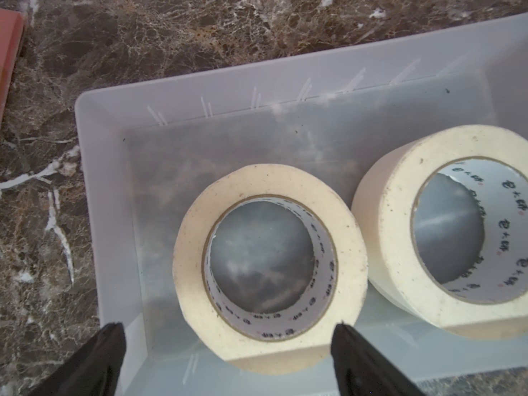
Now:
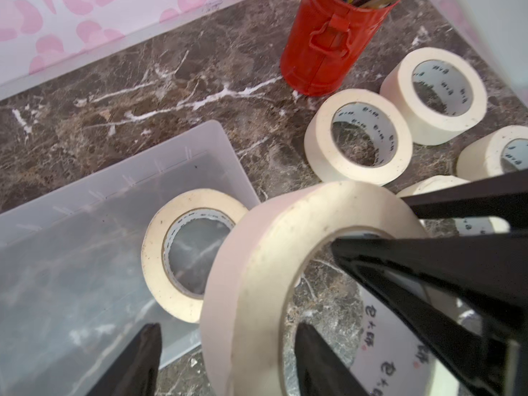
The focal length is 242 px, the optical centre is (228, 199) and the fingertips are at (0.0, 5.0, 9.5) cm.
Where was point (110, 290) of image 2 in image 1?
[286, 230]
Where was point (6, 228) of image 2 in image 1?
[179, 98]
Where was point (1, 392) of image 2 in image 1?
[142, 302]
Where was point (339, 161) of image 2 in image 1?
out of view
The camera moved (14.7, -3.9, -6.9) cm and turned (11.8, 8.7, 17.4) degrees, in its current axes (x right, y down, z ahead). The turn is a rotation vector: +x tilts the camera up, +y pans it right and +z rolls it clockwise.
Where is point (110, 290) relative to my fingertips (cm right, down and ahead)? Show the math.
Match in image 1: (286, 230)
Lens distortion: small
Corrected for the turn = (286, 230) rotated by (-11.8, -8.7, -17.4) degrees = (264, 267)
Disparity in x = 264 - 110 = 154 px
Pixels from centre = 264 - 228 = 36 px
Depth = (focal length * move right - pixels from centre * move ahead) / disparity = (242 * 14.7 - 36 * (-6.9)) / 154 = (3557.4 - (-248.4)) / 154 = 3805.8 / 154 = 24.7 cm
Right of the camera ≈ -12.1 cm
Down from the camera ≈ 8.7 cm
From the fingertips = (right, down, depth) - fingertips = (-12.1, 8.7, 24.7) - (0.0, 5.0, 9.5) = (-12.1, 3.7, 15.2) cm
Between the fingers? no
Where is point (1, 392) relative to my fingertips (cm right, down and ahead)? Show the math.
Match in image 1: (142, 302)
Lens distortion: small
Corrected for the turn = (142, 302) rotated by (-11.8, -8.7, -17.4) degrees = (135, 409)
Disparity in x = 135 - 1 = 134 px
Pixels from centre = 135 - 228 = -93 px
Depth = (focal length * move right - pixels from centre * move ahead) / disparity = (242 * 14.7 - (-93) * (-6.9)) / 134 = (3557.4 - 641.7) / 134 = 2915.7 / 134 = 21.8 cm
Right of the camera ≈ -20.6 cm
Down from the camera ≈ 16.4 cm
From the fingertips = (right, down, depth) - fingertips = (-20.6, 16.4, 21.8) - (0.0, 5.0, 9.5) = (-20.6, 11.4, 12.3) cm
Between the fingers? no
